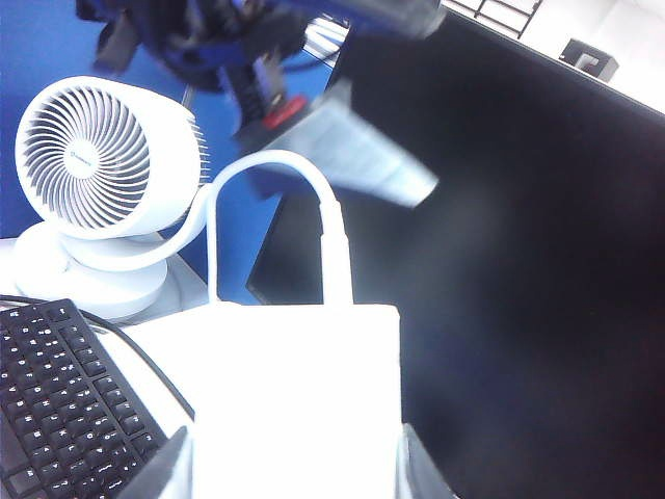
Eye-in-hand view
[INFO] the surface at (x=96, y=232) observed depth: 583mm
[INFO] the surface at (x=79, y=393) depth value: 491mm
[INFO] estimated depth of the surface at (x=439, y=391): 430mm
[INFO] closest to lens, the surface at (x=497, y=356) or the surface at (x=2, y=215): the surface at (x=497, y=356)
